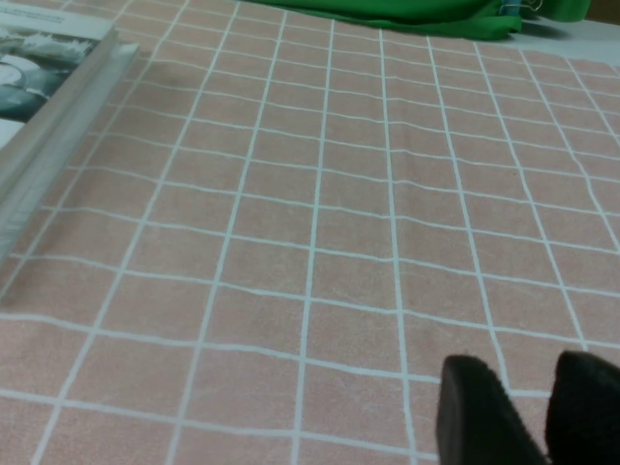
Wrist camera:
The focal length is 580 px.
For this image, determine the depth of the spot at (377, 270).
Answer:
33.8 centimeters
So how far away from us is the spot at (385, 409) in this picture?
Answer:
26.4 centimeters
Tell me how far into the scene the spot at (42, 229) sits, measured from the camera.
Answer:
32.6 centimeters
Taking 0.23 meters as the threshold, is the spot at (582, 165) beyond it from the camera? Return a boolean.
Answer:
true
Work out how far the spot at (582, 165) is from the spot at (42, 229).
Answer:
39.1 centimeters
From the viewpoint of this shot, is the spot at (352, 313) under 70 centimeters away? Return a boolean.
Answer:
true
